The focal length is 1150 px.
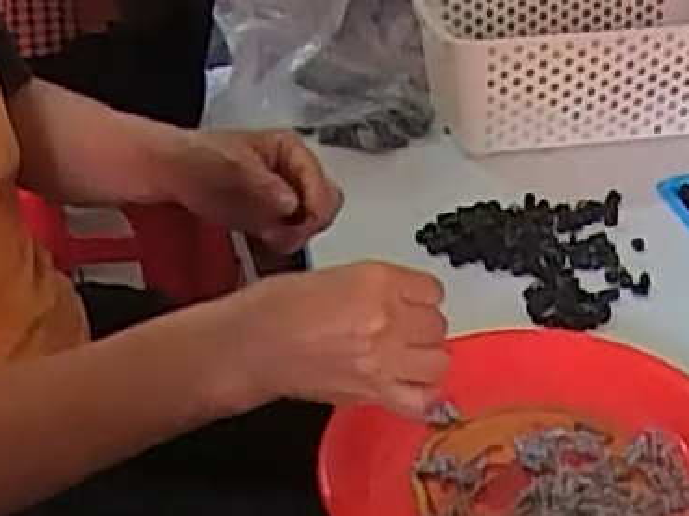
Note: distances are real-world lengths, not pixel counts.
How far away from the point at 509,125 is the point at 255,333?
42.7 cm

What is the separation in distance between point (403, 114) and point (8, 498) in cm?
52.7

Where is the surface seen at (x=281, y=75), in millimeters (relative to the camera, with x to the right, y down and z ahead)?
(-52, -151, 951)

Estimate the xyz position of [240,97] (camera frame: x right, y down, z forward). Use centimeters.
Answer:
(-8.9, -13.9, 100.0)

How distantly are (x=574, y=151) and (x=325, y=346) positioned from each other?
1.492ft

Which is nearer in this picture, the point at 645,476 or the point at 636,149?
the point at 645,476

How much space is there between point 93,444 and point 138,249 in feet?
3.64

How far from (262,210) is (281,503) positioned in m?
0.19

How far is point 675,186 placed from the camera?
0.90 m

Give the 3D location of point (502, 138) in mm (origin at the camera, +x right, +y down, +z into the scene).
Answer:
(131, -99, 939)

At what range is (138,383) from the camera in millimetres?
554

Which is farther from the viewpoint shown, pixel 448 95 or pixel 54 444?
pixel 448 95

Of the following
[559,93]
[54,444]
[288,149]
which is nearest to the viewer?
[54,444]

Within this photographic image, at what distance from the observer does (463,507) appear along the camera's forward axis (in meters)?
0.60

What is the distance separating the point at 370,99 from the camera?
977 millimetres

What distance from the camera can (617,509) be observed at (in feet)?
1.95

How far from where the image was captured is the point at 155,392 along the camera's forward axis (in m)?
0.55

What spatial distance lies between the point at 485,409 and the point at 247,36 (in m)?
0.44

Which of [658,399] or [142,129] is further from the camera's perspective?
[142,129]

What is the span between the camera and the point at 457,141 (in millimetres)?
975

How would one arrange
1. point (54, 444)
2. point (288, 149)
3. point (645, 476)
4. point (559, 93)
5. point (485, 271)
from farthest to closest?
point (559, 93) → point (485, 271) → point (288, 149) → point (645, 476) → point (54, 444)

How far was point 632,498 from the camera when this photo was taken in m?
0.60

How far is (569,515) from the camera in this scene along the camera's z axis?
585mm
